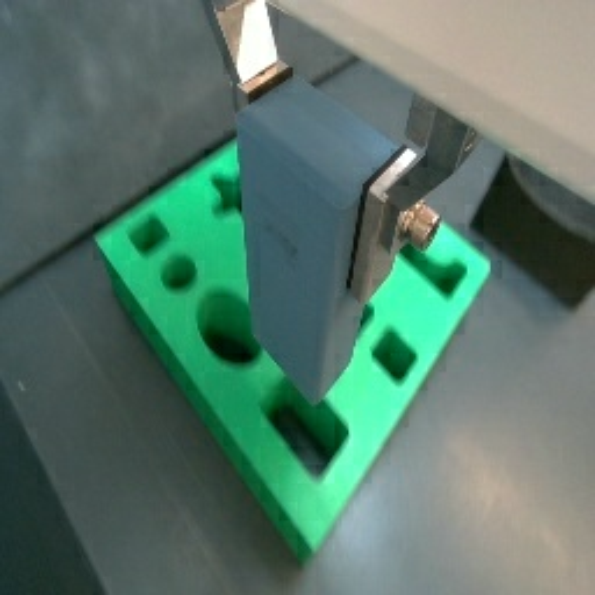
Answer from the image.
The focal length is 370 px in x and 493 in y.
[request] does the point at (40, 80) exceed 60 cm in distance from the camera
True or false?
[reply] False
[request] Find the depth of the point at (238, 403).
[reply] Approximately 22.9 cm
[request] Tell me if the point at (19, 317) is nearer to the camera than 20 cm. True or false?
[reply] False
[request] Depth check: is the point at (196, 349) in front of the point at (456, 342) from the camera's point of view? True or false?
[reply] True
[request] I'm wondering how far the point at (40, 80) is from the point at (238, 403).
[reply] Approximately 27.1 cm
